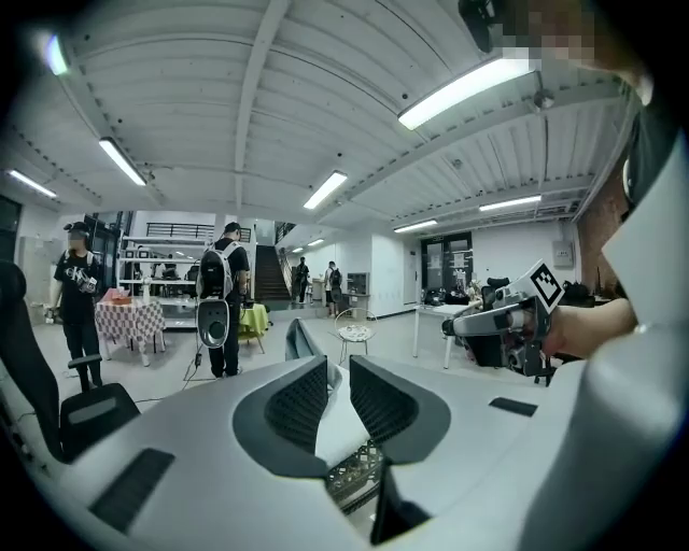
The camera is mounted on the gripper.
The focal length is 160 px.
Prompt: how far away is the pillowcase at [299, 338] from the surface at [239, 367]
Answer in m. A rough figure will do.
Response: 2.0 meters

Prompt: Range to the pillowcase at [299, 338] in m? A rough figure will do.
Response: 0.4 meters

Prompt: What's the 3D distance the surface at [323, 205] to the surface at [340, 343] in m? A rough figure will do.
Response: 3.1 meters

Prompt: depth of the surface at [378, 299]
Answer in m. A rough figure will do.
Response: 4.4 meters

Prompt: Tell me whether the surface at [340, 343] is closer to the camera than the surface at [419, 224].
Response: Yes

